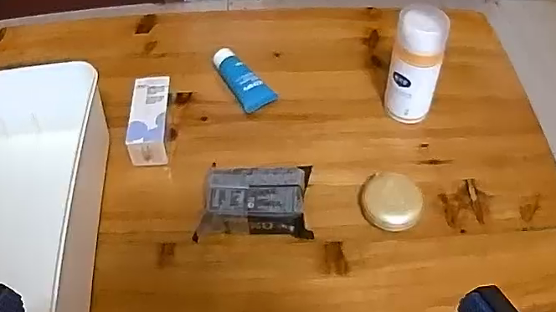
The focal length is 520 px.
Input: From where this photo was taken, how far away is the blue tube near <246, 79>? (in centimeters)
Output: Roughly 51 cm from the viewpoint.
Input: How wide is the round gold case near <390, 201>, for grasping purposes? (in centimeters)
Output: Looks like 6 cm.
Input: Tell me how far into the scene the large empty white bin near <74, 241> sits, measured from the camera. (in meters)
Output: The large empty white bin near <74, 241> sits about 0.35 m away.
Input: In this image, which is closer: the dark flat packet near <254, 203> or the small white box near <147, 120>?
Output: The dark flat packet sits closer.
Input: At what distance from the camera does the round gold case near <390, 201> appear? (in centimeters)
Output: The depth is 41 cm.
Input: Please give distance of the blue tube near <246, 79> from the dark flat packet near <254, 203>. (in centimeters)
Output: They're about 16 cm apart.
